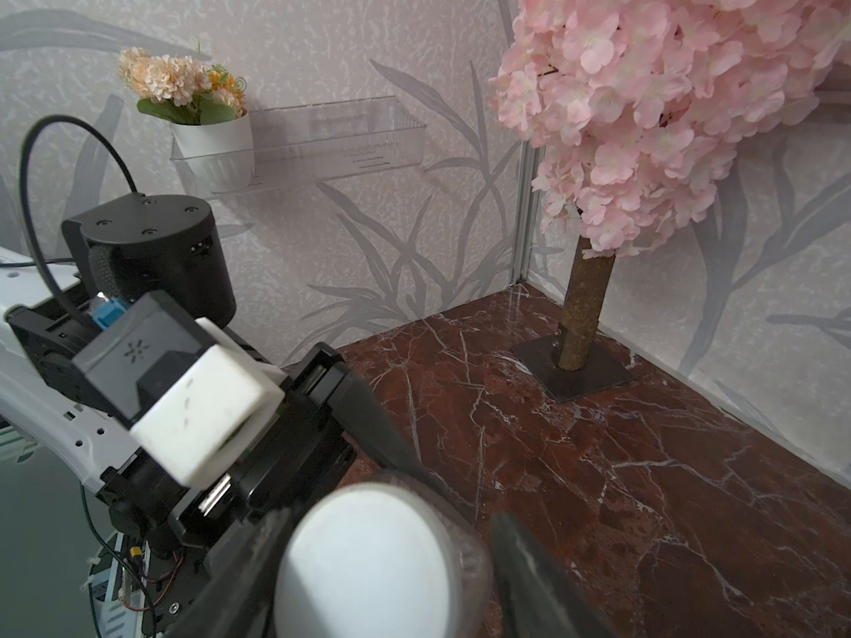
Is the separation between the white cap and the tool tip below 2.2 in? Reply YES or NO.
YES
